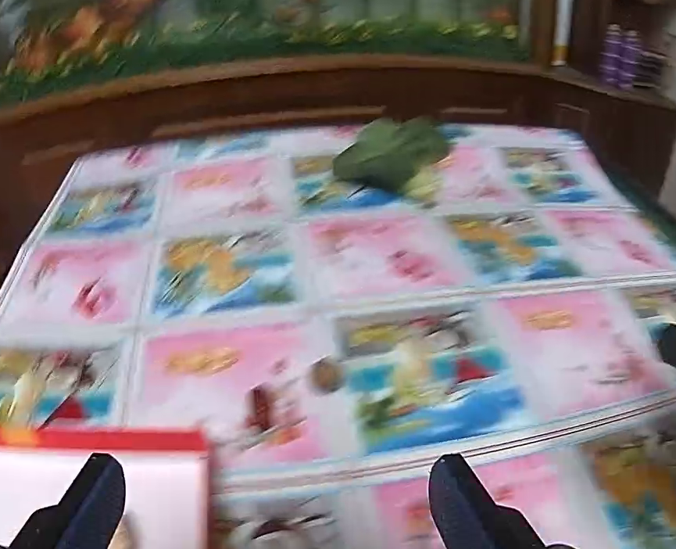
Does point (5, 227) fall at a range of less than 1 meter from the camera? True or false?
False.
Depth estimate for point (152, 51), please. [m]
About 1.191 meters.
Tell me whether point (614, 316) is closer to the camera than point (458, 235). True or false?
True.
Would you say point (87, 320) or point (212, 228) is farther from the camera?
Point (212, 228).
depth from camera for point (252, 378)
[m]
About 0.330 meters.
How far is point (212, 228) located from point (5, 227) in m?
About 1.233 meters.
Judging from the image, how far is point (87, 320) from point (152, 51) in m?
About 1.106 meters.
